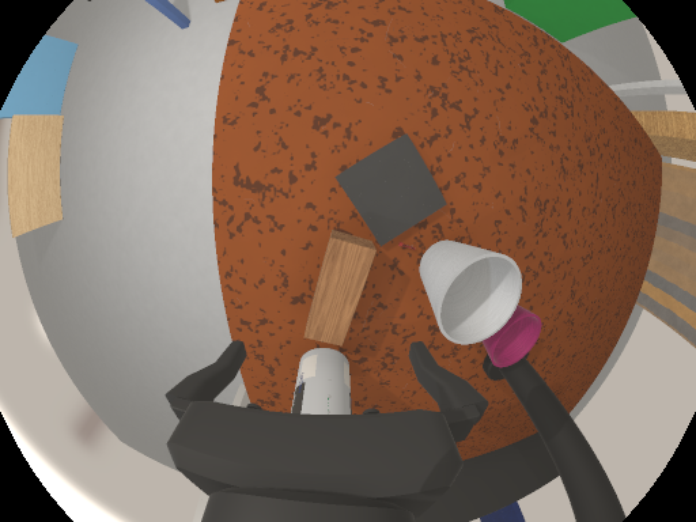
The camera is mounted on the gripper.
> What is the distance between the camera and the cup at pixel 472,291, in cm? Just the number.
23.4
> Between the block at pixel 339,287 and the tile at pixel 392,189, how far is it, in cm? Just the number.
10.7
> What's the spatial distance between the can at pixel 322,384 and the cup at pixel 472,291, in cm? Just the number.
19.0
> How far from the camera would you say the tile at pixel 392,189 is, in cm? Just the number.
21.9
